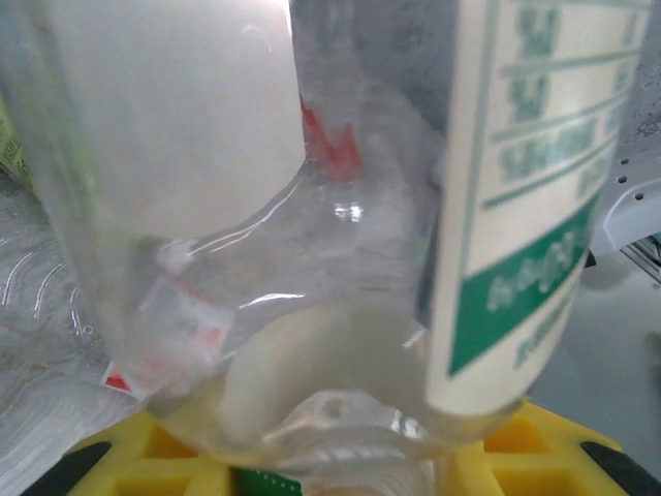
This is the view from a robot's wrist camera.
### Distance of the surface at x=90, y=375 from the lens? Answer in m. Roughly is fine.
~0.24 meters

### Measure the straight-line distance from the surface at x=555, y=397 to the surface at x=74, y=317. Answer in m. Roughly is fine.
~0.48 meters

### What's the range from the camera to the surface at x=74, y=317? Answer in m. Roughly is fine.
~0.25 meters

### The surface at x=624, y=322 vs the surface at x=559, y=436, which is nearer the lens?
The surface at x=559, y=436

